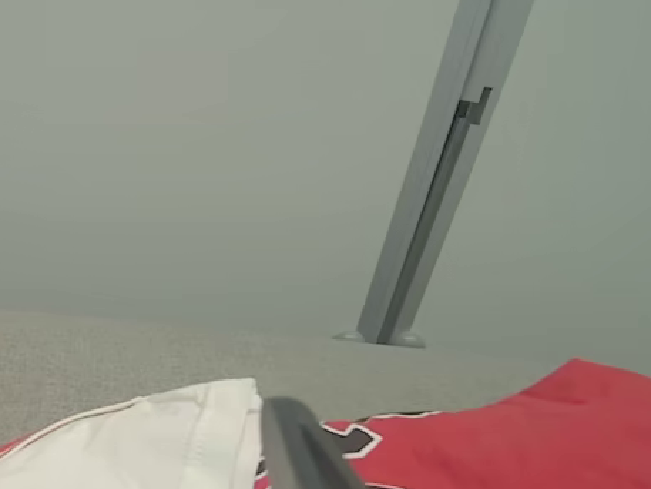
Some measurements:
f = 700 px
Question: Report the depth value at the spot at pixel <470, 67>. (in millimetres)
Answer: 725 millimeters

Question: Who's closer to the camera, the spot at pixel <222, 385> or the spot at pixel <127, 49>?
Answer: The spot at pixel <222, 385>

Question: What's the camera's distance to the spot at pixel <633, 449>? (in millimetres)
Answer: 272 millimeters

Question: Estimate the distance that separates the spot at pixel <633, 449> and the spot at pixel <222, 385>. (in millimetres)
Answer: 143 millimeters

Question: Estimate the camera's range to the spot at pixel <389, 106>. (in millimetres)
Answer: 708 millimeters

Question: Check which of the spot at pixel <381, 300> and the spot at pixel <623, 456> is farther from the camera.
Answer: The spot at pixel <381, 300>

